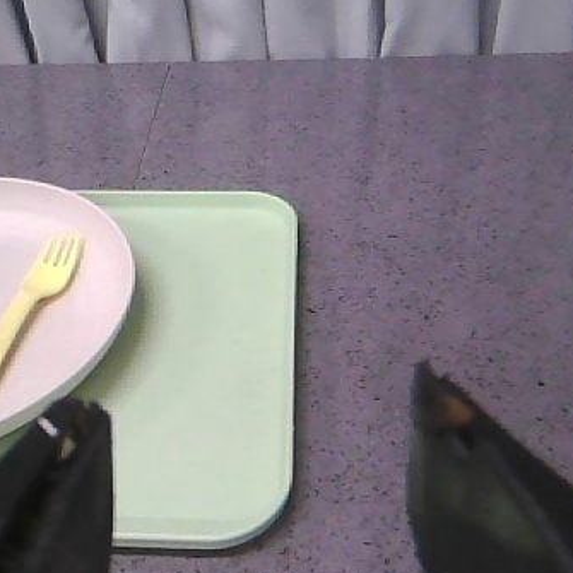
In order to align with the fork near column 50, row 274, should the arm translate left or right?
left
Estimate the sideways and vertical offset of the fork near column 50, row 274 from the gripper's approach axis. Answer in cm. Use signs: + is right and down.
[-11.6, 13.3]
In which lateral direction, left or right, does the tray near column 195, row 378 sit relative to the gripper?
left
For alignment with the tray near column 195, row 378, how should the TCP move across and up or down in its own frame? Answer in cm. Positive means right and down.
[-2.6, 15.6]
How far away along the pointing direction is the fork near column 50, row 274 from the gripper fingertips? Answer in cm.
35.6
